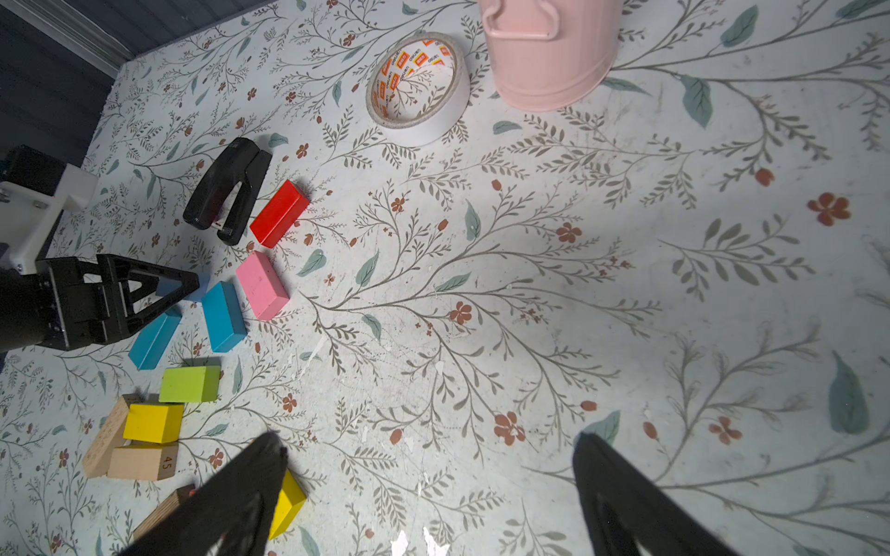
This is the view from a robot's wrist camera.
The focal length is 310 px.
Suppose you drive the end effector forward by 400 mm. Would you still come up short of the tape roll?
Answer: No
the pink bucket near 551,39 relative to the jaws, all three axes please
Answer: 71 mm to the right / 121 mm up / 165 mm forward
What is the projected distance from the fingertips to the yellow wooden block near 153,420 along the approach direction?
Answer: 141 mm
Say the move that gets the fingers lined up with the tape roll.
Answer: 15 mm to the left / 105 mm up
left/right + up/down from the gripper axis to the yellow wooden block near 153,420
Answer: 266 mm to the left / 161 mm down
